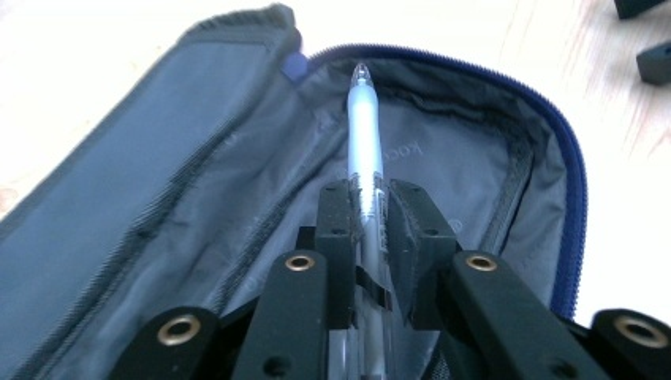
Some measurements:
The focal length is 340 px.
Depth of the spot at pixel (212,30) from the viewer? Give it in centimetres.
19.3 cm
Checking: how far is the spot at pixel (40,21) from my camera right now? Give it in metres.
0.252 m
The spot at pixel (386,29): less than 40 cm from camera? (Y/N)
Y
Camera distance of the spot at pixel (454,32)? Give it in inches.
8.4 in
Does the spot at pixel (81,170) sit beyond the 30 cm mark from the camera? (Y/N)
N
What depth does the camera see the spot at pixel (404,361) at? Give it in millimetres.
103 mm
